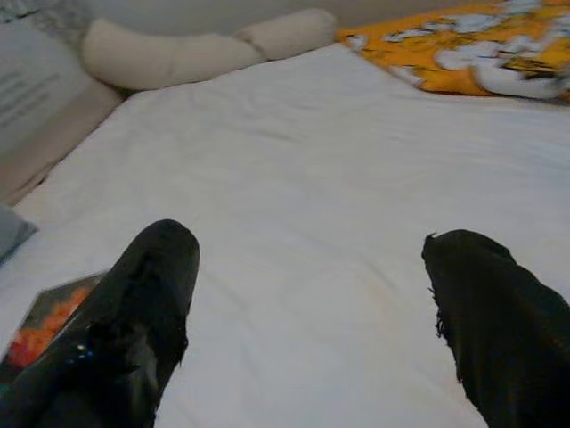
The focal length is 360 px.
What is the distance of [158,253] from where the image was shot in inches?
3.19

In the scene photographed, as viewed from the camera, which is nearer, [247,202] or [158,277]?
[158,277]

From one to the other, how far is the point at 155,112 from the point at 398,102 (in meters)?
0.58

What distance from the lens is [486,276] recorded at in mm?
76

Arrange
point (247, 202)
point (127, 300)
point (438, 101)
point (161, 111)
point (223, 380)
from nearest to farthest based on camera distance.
point (127, 300)
point (223, 380)
point (247, 202)
point (438, 101)
point (161, 111)

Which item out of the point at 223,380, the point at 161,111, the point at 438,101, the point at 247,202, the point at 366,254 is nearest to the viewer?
the point at 223,380

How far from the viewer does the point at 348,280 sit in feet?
1.10

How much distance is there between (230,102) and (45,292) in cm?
57.6

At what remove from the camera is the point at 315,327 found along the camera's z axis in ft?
0.99

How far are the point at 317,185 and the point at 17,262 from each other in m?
0.40

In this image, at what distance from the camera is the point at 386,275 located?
13.02 inches

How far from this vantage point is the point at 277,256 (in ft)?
1.24

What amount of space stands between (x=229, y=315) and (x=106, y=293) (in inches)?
10.83

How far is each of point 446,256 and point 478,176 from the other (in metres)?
0.38

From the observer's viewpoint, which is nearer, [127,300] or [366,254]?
[127,300]

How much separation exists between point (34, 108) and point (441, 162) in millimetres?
834

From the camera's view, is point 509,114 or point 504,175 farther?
point 509,114

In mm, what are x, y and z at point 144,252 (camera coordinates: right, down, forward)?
(-30, 9, 79)

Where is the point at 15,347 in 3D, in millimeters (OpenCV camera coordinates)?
(-249, 126, 337)

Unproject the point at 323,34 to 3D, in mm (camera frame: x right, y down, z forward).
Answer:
(121, -532, 1086)

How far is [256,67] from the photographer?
40.92 inches

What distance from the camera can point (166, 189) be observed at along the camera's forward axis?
553 millimetres

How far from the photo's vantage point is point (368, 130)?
57.4cm
